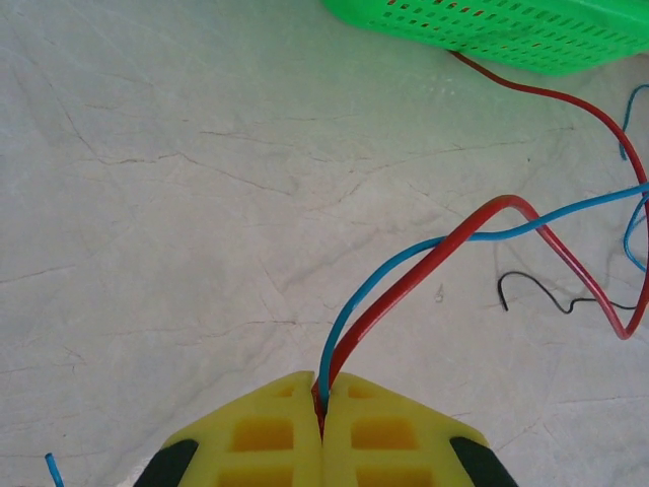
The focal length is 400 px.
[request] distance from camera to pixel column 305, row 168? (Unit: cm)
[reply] About 21.6 centimetres.
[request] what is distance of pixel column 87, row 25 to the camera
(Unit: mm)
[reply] About 189 millimetres.
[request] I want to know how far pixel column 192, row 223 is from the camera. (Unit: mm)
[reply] About 196 millimetres.
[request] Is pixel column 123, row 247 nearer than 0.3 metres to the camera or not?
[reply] Yes.
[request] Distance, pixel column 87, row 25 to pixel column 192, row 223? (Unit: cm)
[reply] About 10.7 centimetres.
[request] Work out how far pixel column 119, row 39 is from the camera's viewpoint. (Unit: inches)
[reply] About 7.6 inches.
